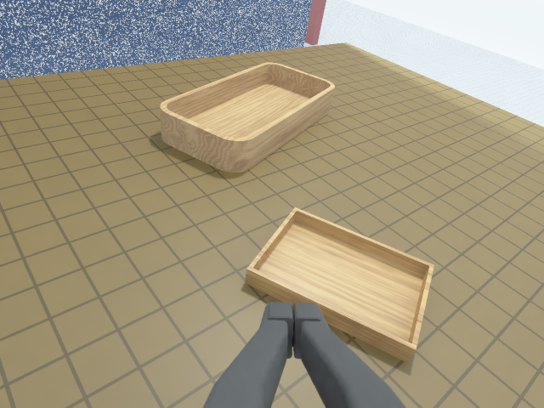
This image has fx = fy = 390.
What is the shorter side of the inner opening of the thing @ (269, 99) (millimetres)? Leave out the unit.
86

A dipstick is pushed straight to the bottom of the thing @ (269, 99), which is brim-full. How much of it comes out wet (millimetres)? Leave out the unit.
25

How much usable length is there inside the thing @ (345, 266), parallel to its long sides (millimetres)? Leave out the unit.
97

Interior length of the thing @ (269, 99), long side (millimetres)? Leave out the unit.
190

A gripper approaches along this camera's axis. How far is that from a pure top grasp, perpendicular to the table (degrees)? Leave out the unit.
53

